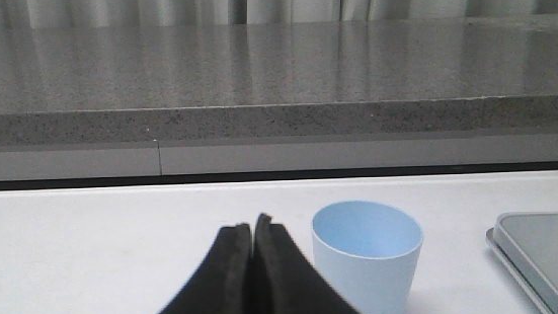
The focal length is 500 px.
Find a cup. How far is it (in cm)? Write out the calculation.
Pixel: (368, 261)
Endpoints: (313, 251), (414, 276)
Size in pixels = sqrt((414 - 313)^2 + (276 - 251)^2) = 104 px
Physical size ≈ 6.8 cm
Distance = focal length * physical size / size in pixels = 500 * 6.8 / 104 = 32.7 cm
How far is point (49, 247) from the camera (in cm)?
47.3
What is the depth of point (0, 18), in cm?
112.7
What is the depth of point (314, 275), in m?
0.091
